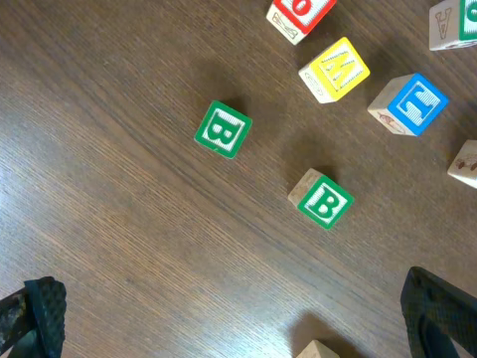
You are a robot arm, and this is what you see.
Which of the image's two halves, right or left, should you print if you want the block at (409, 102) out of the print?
left

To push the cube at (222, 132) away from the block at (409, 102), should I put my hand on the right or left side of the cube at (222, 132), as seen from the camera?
right

